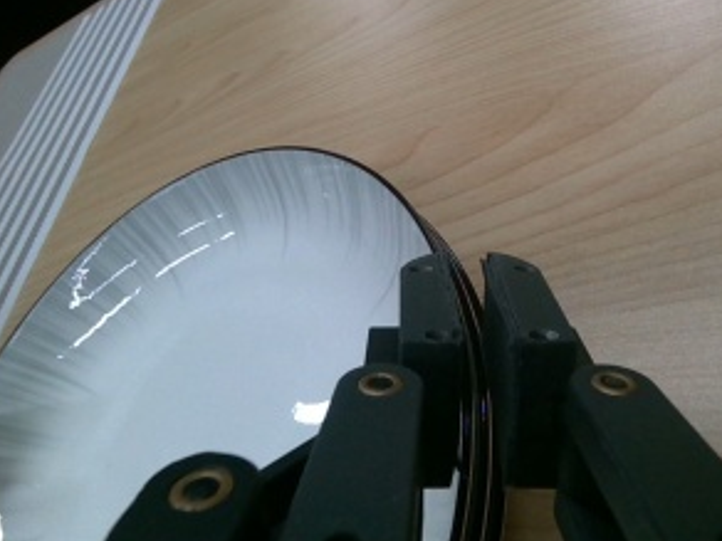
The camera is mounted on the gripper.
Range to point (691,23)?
Approximately 16 cm.

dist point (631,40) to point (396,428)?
Approximately 17 cm.

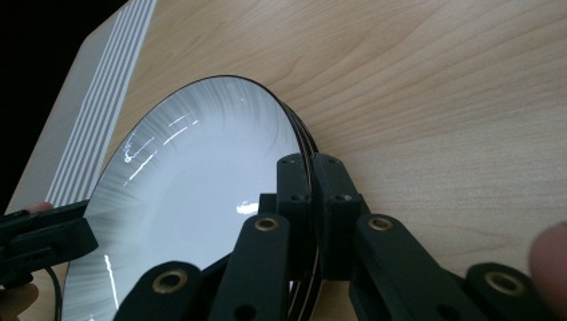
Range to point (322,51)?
Approximately 20 cm.

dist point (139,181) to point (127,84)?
Approximately 24 cm.

